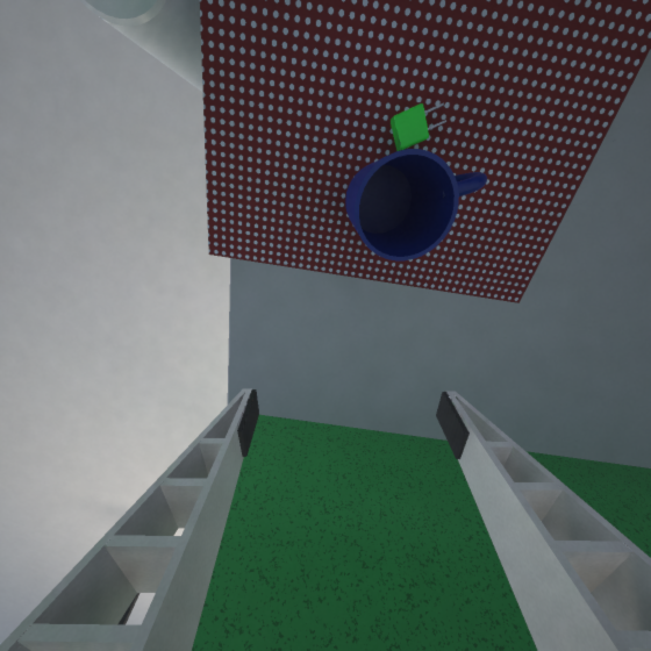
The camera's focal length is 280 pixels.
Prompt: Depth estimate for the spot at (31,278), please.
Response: About 0.98 m from the camera.

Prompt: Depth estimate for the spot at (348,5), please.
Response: About 0.22 m from the camera.

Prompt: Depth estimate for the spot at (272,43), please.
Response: About 0.23 m from the camera.

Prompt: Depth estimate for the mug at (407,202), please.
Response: About 0.28 m from the camera.

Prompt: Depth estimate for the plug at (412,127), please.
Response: About 0.24 m from the camera.

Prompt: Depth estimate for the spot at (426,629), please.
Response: About 0.33 m from the camera.

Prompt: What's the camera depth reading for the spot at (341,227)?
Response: I'd estimate 0.30 m.

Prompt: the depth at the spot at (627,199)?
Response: Depth: 0.28 m.

